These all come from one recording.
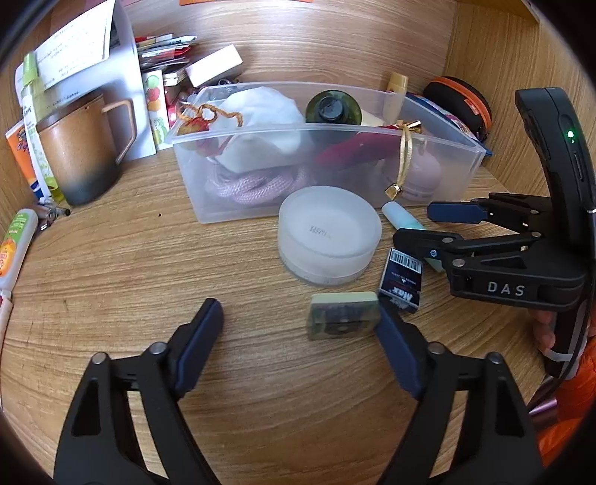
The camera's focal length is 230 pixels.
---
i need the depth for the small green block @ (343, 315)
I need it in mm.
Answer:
102 mm
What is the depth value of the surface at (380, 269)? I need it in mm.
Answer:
150 mm
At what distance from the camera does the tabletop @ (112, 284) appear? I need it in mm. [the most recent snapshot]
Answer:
121 mm
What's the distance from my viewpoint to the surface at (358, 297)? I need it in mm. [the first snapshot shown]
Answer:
106 mm
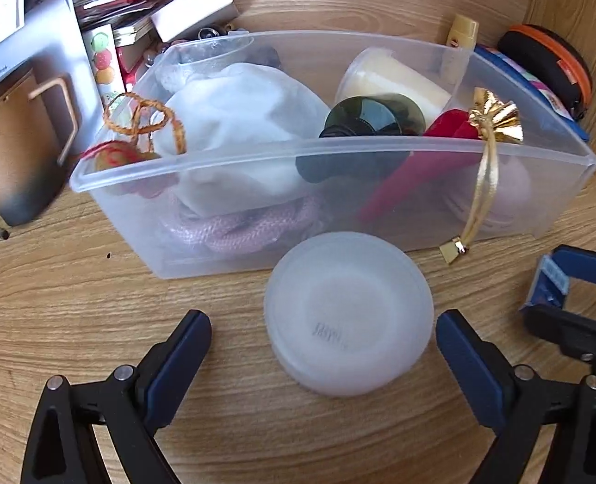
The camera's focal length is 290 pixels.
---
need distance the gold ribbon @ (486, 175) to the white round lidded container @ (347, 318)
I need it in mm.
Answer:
70 mm
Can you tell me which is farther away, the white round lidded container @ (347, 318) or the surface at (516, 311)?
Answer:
the surface at (516, 311)
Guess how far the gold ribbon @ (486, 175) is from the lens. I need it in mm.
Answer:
78 mm
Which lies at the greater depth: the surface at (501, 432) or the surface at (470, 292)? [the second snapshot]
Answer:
the surface at (470, 292)
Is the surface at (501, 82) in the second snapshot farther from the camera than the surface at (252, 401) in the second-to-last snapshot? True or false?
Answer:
true
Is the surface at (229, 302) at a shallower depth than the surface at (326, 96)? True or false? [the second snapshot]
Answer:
true
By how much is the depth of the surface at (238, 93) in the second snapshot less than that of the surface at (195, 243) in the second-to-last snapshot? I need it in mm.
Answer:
54 mm
